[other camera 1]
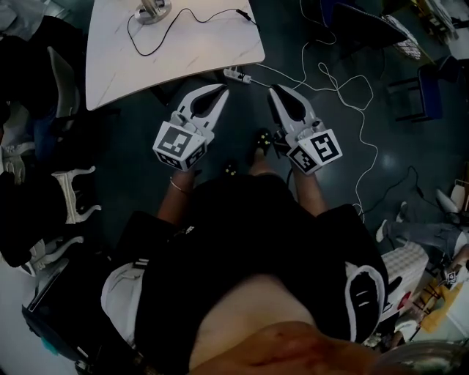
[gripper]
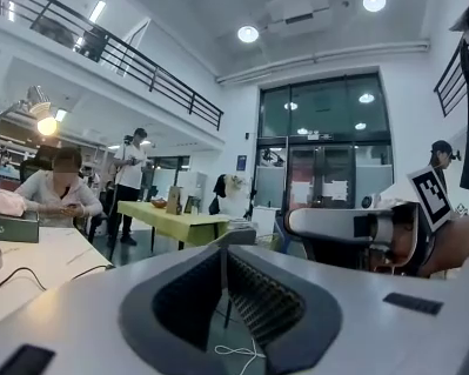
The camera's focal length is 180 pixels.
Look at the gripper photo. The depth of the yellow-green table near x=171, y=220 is 1.42 meters.
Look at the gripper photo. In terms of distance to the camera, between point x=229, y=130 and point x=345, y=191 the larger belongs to point x=229, y=130.
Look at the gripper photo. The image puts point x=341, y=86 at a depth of 4.04 meters.
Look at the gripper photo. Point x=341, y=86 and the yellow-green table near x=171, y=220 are 5.31 meters apart.
